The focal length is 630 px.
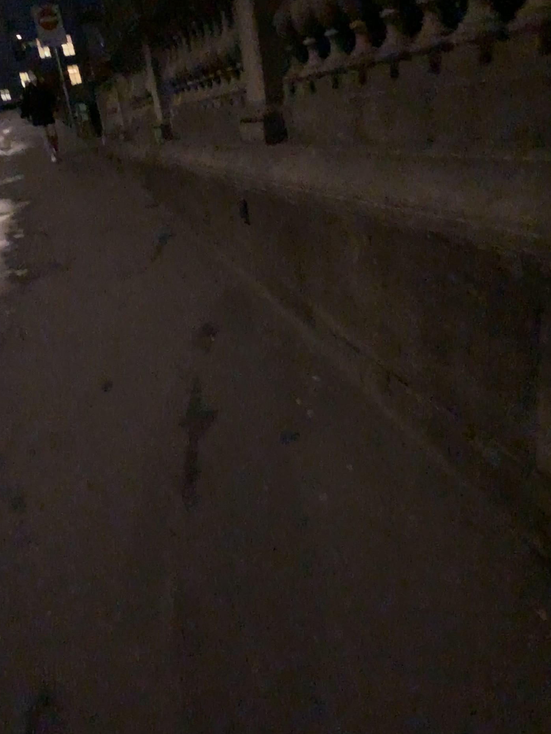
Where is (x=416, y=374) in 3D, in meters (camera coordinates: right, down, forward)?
(0.47, 0.02, 2.07)

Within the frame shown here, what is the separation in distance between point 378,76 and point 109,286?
2.51 metres

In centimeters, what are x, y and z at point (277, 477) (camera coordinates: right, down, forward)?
(1, 37, 211)

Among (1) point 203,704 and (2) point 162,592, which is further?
(2) point 162,592

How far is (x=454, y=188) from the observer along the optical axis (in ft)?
5.45

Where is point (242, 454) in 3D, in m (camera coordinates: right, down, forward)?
(-0.12, 0.31, 2.26)

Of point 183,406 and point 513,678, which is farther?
point 183,406

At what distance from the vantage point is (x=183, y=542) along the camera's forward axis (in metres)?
1.90

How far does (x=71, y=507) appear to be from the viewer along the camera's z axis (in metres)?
2.12

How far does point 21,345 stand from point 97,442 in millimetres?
1353

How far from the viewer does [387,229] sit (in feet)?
6.58

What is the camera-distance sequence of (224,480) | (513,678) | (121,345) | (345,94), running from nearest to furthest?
(513,678) < (224,480) < (345,94) < (121,345)

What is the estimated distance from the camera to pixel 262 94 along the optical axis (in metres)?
3.27

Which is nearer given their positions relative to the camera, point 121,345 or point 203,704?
point 203,704

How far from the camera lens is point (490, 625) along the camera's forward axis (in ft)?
4.90

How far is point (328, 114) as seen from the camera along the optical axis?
8.77 ft

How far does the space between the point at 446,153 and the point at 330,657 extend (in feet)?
4.62

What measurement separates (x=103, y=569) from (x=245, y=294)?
7.02 feet

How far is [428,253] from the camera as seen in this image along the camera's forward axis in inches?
71.3

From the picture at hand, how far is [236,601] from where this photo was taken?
1685mm

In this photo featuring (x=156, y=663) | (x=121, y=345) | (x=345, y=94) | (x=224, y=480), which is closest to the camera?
(x=156, y=663)

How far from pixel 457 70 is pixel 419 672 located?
65.5 inches

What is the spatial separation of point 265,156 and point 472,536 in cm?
225
